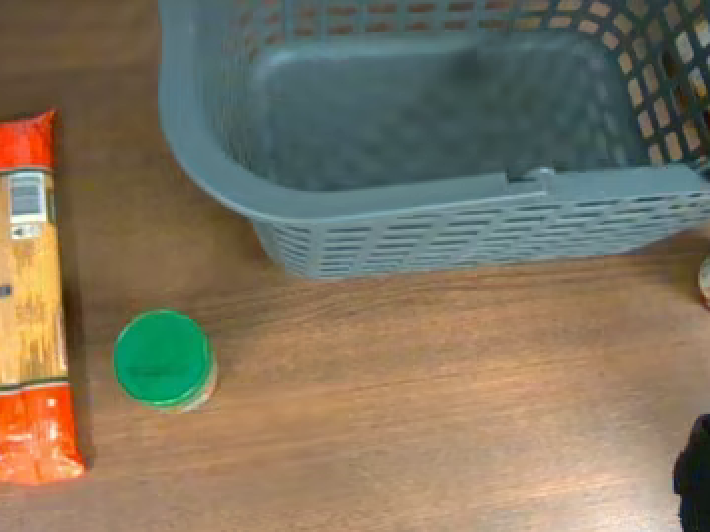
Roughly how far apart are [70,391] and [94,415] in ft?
0.089

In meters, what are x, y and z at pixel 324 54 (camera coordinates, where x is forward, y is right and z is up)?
(0.593, -0.029, 0.197)

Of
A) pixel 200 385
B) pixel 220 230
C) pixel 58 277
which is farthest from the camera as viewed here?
pixel 220 230

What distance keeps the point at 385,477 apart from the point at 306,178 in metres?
0.255

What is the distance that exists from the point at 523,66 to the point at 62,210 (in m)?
0.446

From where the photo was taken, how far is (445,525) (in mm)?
516

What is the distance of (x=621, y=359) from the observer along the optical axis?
57.1 centimetres

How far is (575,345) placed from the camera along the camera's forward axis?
571 millimetres

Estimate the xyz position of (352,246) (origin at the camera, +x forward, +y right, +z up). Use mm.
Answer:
(405, -2, 13)

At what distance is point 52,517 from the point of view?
48.6 cm

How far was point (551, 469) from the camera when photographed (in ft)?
1.764

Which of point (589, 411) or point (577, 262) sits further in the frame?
point (577, 262)

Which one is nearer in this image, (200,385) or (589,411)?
(200,385)

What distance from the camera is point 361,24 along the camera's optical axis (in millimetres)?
577

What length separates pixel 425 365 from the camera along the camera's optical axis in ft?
1.810

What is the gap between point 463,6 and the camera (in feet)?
1.887

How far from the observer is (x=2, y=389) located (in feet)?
1.582

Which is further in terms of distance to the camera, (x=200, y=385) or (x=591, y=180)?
(x=200, y=385)

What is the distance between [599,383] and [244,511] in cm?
31.3

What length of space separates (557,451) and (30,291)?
0.444m

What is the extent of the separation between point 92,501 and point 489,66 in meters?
0.508

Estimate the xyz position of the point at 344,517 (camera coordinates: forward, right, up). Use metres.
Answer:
(0.510, -0.009, -0.194)

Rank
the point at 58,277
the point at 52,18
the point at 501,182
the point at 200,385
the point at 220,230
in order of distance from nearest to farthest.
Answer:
the point at 501,182 < the point at 200,385 < the point at 58,277 < the point at 220,230 < the point at 52,18
